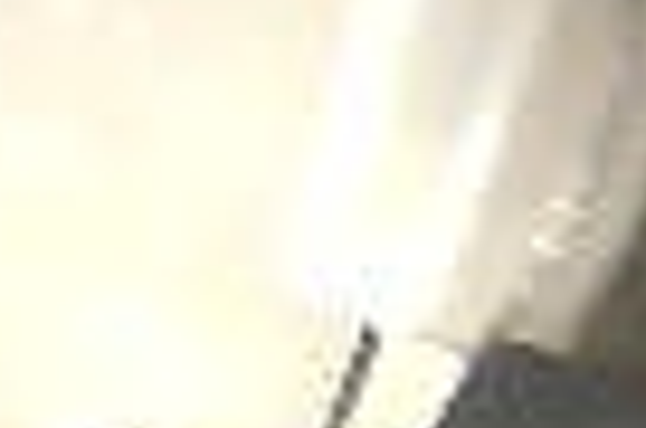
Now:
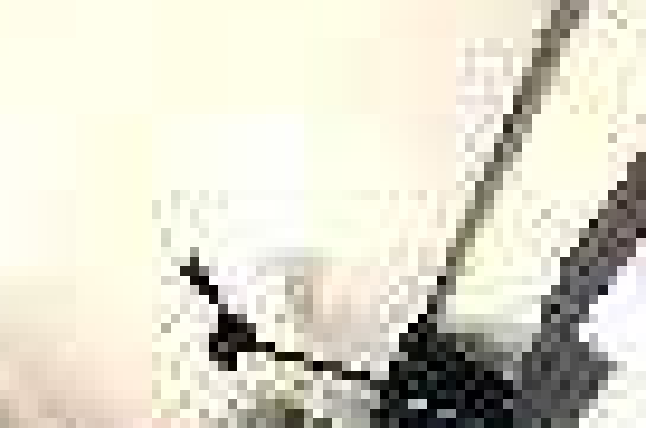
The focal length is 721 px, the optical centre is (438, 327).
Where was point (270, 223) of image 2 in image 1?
[151, 414]
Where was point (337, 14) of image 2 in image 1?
[215, 235]
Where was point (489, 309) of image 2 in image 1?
out of view
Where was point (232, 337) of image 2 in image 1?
out of view
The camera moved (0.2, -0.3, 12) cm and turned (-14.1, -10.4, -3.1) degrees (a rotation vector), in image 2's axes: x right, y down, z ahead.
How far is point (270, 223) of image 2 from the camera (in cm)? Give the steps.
Same point in image 1: (151, 414)
Lens distortion: too large to triangulate
Estimated depth: about 117.2 cm
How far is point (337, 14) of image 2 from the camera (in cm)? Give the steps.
Same point in image 1: (215, 235)
Lens distortion: too large to triangulate
Estimated depth: about 77.0 cm
